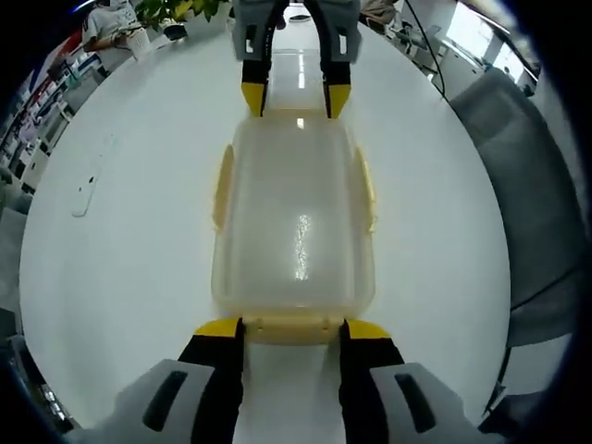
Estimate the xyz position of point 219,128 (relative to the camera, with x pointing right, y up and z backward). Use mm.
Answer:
(-76, 105, -175)

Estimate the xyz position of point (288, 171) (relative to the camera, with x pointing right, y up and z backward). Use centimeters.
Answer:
(-0.4, 4.6, -15.3)

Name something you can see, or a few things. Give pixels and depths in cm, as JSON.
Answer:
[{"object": "table", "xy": [129, 240], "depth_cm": 13.6}]

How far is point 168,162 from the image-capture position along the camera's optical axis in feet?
0.532

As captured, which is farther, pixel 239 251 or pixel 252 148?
pixel 252 148

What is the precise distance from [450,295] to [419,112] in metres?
0.239

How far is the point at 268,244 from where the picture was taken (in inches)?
5.30

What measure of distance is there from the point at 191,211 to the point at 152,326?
0.104 metres

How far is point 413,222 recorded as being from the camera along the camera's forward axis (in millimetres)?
145

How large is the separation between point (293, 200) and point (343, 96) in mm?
107

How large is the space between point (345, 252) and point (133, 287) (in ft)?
0.591

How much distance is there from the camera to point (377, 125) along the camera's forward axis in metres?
0.180

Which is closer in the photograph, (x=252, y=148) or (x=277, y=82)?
(x=252, y=148)

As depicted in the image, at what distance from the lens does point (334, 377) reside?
4.22 inches

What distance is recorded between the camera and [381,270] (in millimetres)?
133

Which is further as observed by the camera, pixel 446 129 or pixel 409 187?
pixel 446 129

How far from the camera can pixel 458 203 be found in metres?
0.153

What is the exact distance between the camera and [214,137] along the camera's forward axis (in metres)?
0.170
